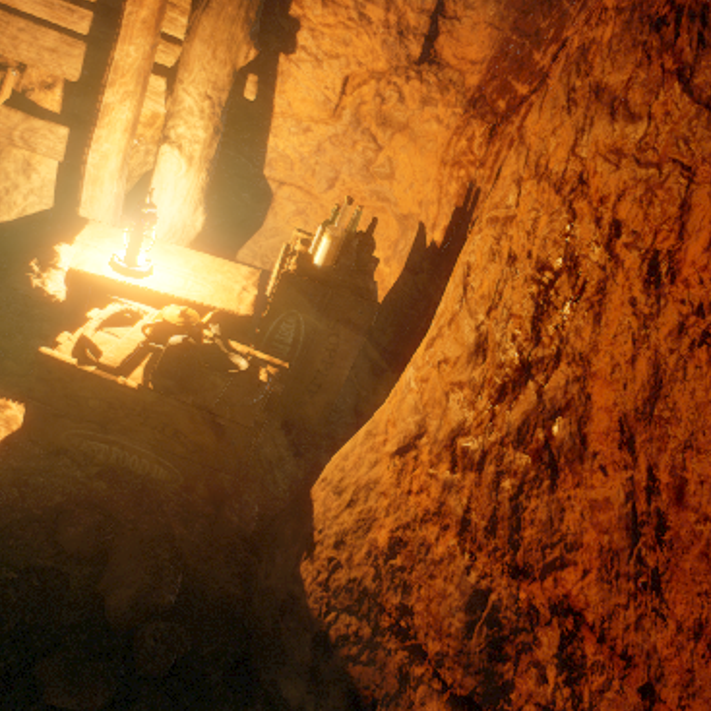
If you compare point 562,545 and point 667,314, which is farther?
point 562,545

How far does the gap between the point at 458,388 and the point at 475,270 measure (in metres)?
0.47

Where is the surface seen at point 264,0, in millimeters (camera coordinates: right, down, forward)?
(-528, -2083, 3526)

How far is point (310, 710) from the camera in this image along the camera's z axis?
8.77 ft

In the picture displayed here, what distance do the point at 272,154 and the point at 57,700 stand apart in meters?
3.59

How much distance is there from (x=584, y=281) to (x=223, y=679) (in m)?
2.20

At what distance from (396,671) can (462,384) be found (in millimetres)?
1058

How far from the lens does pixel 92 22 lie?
3.68 m

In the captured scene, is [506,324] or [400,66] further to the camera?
[400,66]

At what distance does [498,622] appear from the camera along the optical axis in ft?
6.64

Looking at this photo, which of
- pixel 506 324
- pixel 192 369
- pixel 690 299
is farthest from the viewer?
pixel 192 369

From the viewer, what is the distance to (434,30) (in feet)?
13.0

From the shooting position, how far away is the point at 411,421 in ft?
8.67

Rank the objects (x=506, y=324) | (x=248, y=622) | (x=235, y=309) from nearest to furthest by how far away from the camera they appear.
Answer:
(x=506, y=324) < (x=248, y=622) < (x=235, y=309)

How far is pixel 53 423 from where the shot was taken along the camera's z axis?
332 cm

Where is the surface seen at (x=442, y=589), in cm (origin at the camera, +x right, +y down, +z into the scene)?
(32, 81, 225)

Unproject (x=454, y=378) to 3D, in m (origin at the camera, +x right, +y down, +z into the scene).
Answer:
(0.40, 0.08, 2.43)

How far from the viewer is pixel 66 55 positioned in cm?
377

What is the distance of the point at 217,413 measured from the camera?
10.6 ft

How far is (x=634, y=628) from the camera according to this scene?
1.57 metres

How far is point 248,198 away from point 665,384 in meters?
4.18

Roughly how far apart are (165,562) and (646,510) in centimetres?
207
